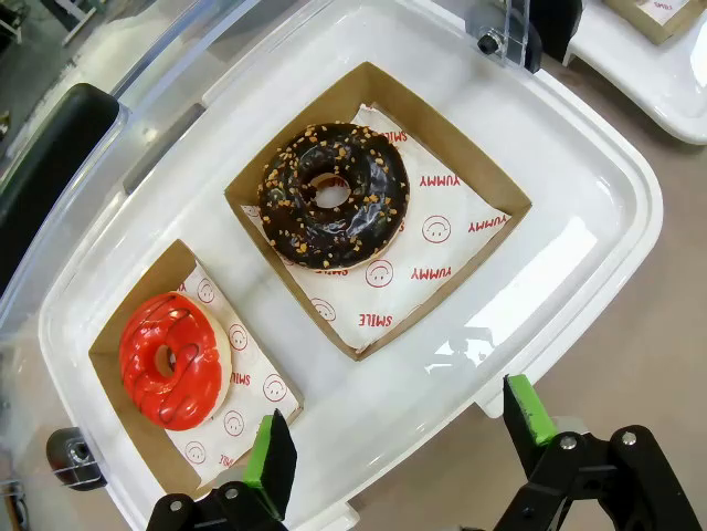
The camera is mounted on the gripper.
If things can only be pushed leftward in the camera's view, which of the chocolate donut @ (339, 237) or the red donut @ (185, 398) should be pushed to widen the gap between them? The red donut
Is a leftward sweep from the image centre the one that risks meeting the red donut @ (185, 398)? Yes
